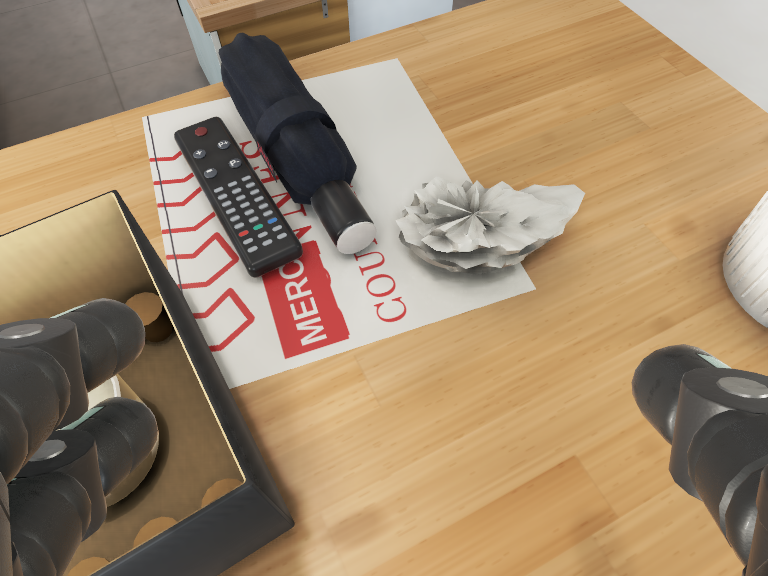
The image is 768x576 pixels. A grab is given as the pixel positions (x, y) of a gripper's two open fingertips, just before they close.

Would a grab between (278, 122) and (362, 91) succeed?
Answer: No

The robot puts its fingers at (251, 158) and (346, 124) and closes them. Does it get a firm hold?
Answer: Yes

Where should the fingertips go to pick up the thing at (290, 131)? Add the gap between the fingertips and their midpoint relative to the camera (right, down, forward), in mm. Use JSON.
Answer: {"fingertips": [[281, 201], [368, 161]], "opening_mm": 80, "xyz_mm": [-47, -86, 426]}

